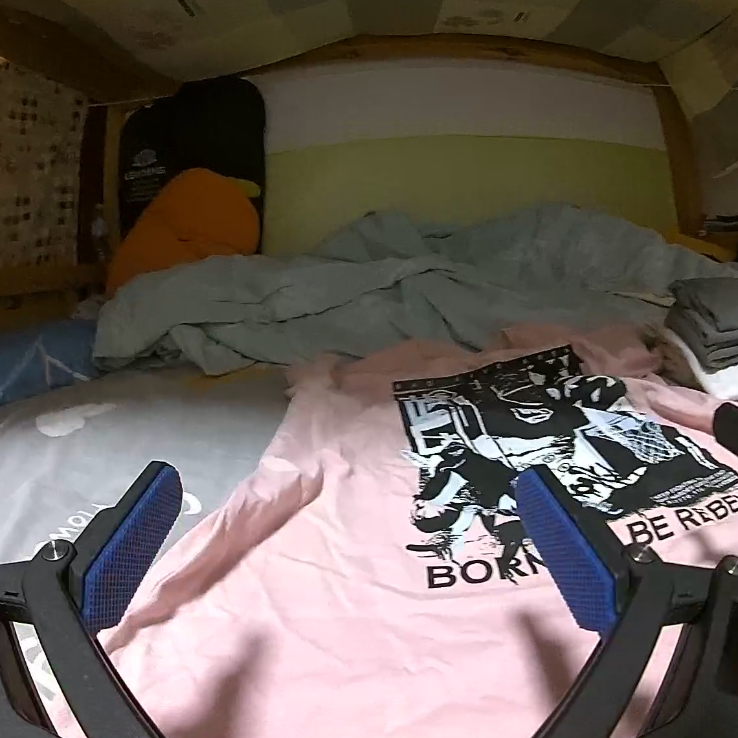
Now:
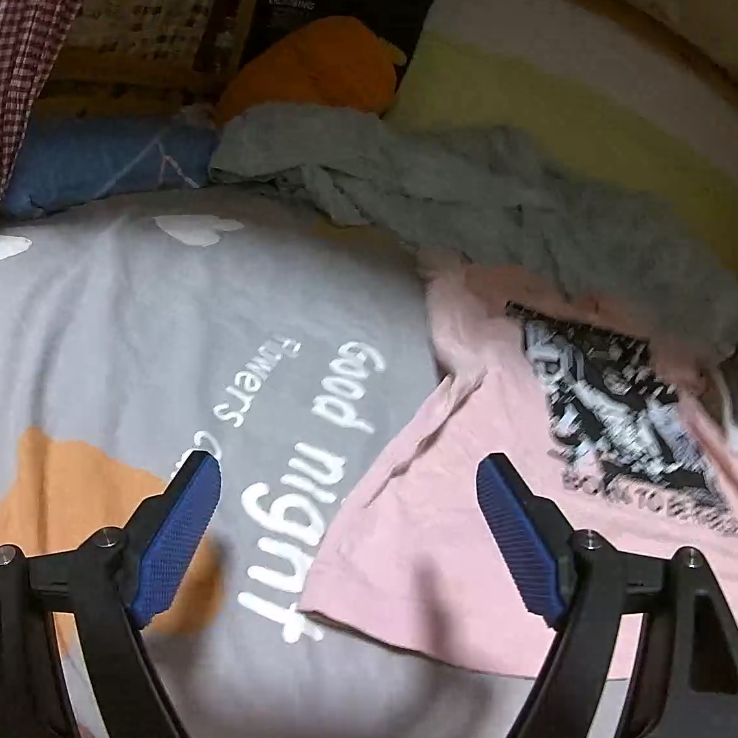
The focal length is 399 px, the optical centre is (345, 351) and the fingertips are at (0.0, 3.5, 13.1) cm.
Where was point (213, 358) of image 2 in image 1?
[26, 532]
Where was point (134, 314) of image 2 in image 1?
out of view
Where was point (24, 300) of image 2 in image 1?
out of view
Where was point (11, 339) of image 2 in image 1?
out of view
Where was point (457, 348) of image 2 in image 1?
[282, 464]
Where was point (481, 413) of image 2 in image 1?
[307, 528]
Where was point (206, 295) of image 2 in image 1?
[47, 477]
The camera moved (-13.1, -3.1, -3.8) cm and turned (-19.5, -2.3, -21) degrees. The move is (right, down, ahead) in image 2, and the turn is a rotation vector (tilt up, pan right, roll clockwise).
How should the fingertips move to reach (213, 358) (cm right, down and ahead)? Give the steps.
Same point in image 1: (26, 532)
Lens distortion: too large to triangulate
Depth ~ 23.7 cm
Right of the camera ~ -8.1 cm
Down from the camera ~ 0.5 cm
Offset = (right, down, depth) - fingertips = (-8.1, 0.5, 23.7) - (0.0, 3.5, 13.1) = (-8.1, -3.0, 10.6) cm
Between the fingers? no
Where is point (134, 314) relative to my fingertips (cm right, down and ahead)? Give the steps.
Same point in image 1: out of view, so can't triangulate
Depth ~ 25.0 cm
Right of the camera ~ -14.7 cm
Down from the camera ~ -2.6 cm
Offset = (right, down, depth) - fingertips = (-14.7, -2.6, 25.0) - (0.0, 3.5, 13.1) = (-14.7, -6.1, 11.9) cm
Between the fingers? no
